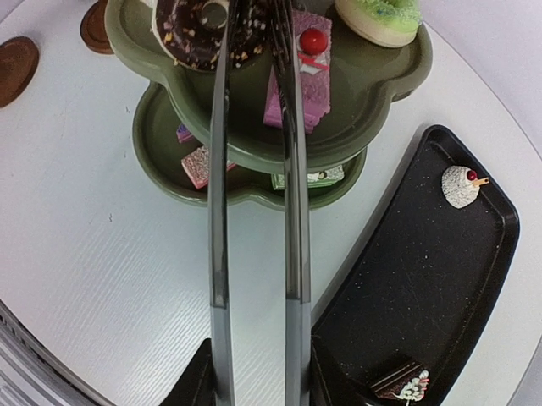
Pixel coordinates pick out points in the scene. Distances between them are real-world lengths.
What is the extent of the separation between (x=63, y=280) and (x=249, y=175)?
0.23m

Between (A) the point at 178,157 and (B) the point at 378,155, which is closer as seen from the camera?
(A) the point at 178,157

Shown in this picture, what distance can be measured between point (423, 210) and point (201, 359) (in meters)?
0.33

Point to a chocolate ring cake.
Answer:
(190, 35)

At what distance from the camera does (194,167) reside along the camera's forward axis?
252 mm

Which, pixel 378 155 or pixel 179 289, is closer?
pixel 179 289

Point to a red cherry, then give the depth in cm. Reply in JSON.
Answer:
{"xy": [313, 41], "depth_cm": 12.3}

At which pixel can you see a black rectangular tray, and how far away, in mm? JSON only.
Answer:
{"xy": [406, 288], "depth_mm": 310}

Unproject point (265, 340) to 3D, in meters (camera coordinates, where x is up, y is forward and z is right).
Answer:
(-0.141, 0.278, 0.000)

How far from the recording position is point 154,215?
0.28 metres

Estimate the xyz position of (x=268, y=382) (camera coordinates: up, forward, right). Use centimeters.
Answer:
(-19.2, 27.2, 0.4)

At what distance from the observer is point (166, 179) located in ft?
0.89

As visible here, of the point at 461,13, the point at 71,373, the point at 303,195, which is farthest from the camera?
the point at 461,13

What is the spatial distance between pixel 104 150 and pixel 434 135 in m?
0.40

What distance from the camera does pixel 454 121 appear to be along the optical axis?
1.172 feet

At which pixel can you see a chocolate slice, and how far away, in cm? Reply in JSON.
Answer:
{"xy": [398, 385], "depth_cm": 26.3}

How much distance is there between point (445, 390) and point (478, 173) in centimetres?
30.3

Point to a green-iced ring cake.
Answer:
[381, 17]

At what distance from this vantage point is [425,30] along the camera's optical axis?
0.599ft

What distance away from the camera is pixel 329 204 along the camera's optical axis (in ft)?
0.97

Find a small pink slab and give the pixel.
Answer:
[204, 163]

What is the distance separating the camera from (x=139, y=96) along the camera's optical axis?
287 millimetres

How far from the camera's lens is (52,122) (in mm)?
266
